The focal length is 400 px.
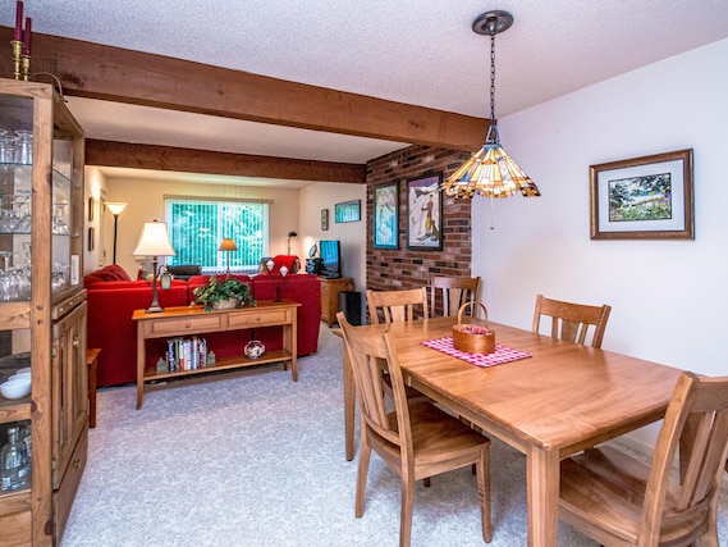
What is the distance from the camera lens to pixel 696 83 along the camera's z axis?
2.09 metres

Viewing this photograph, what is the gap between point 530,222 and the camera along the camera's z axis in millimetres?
3064

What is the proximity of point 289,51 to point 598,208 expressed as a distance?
6.98ft

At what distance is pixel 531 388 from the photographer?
4.50 feet

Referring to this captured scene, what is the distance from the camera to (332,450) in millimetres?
2376

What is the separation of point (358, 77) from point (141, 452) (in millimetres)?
2607

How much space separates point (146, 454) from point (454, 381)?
194 cm

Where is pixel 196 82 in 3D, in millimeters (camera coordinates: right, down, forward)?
(-968, -1106, 2353)

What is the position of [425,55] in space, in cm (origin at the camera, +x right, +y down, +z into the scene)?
(34, -120, 219)

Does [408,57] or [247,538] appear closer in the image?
[247,538]

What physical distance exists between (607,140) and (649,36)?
67 centimetres

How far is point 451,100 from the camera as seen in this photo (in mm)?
2905

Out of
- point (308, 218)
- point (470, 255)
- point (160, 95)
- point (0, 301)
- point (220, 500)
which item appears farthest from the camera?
point (308, 218)

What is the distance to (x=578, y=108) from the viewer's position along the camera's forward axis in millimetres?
2693

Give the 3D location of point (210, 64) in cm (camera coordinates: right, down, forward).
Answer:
(-89, -122, 237)

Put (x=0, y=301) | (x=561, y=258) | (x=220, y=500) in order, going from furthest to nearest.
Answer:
(x=561, y=258) → (x=220, y=500) → (x=0, y=301)

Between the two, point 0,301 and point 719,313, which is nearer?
point 0,301

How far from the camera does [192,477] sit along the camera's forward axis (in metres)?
2.12

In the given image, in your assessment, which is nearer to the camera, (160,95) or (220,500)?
(220,500)

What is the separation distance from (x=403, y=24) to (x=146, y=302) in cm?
290

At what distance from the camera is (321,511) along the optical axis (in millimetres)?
1837

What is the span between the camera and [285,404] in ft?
10.1

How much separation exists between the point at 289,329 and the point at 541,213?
2.45m
